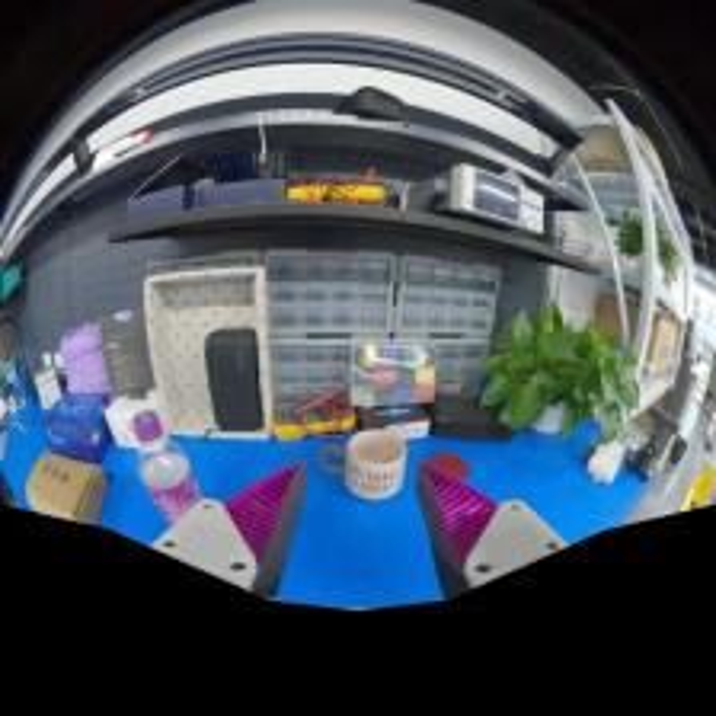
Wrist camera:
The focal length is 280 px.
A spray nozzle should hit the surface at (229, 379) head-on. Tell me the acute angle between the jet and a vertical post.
88 deg
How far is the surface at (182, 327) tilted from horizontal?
90 deg
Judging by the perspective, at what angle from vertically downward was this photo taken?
69 deg
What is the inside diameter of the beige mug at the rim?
86 mm
